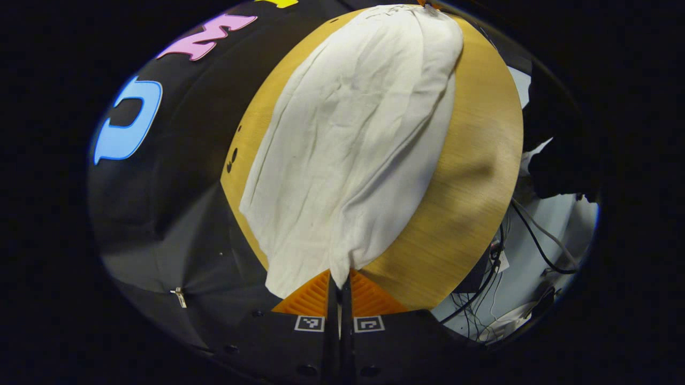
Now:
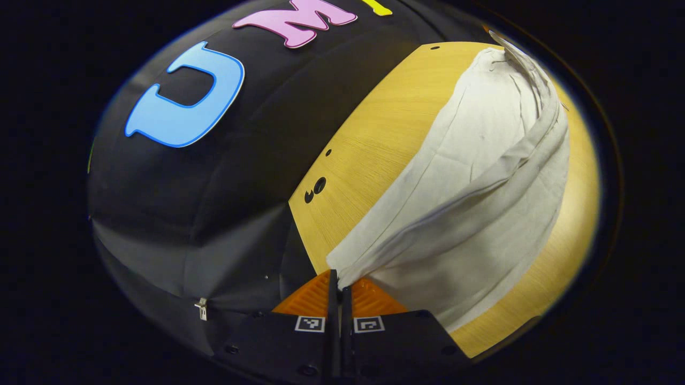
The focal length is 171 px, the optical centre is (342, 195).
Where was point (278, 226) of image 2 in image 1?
[216, 203]
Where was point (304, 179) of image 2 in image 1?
[226, 157]
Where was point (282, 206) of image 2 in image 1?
[216, 186]
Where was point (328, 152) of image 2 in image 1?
[240, 128]
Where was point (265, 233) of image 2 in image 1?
[208, 213]
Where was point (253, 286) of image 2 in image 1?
[213, 264]
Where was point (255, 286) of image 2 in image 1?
[214, 264]
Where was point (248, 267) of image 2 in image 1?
[203, 247]
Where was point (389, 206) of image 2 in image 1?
[267, 147]
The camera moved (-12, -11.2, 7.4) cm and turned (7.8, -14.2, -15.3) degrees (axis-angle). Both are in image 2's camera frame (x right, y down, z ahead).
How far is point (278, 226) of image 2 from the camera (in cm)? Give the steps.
Same point in image 1: (216, 203)
Lens distortion: too large to triangulate
Depth ≈ 55.6 cm
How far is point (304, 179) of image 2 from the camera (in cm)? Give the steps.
Same point in image 1: (226, 157)
Lens distortion: too large to triangulate
Depth ≈ 57.6 cm
